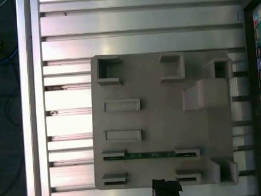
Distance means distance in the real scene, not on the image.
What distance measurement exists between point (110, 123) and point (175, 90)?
113 mm

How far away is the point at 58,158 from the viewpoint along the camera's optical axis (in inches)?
14.84

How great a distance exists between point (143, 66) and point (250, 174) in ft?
0.79

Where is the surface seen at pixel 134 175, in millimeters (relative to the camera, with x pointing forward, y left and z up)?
(360, -7, -119)

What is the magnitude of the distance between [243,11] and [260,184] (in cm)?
27.0

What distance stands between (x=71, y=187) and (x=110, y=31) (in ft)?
0.83

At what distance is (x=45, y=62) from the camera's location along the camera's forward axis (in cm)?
38.8

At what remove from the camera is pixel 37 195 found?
0.38 metres

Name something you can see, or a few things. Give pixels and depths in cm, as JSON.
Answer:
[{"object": "grey tray", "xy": [140, 82], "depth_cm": 36.6}]

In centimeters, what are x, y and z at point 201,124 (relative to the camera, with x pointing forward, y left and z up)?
(35.8, -11.1, -4.1)

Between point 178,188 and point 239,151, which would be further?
point 239,151

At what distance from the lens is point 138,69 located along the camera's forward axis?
0.37 meters

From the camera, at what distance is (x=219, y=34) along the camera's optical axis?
370mm

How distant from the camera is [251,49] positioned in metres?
0.35

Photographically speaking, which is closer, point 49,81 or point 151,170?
point 151,170

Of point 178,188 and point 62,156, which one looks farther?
point 62,156

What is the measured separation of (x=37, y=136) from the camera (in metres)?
0.38

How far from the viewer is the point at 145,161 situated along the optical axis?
36.0cm
